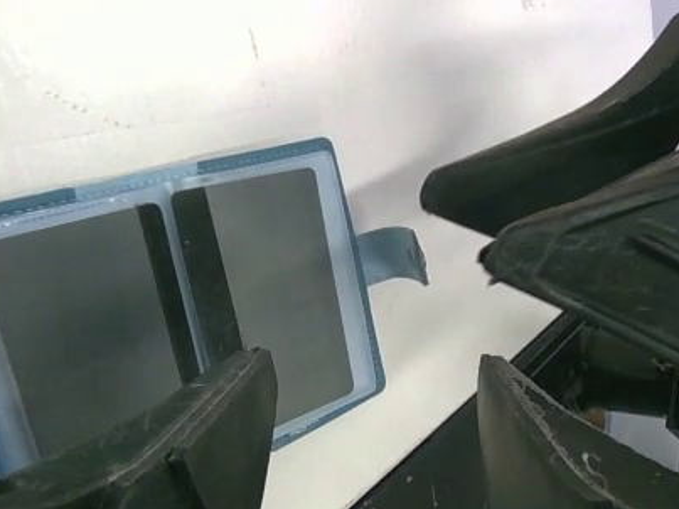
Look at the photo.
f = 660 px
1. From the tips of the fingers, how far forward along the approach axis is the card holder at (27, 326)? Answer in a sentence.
Along the gripper's pointing direction, the card holder at (27, 326) lies ahead of the fingertips by 0.014 m.
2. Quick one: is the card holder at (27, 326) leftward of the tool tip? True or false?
True
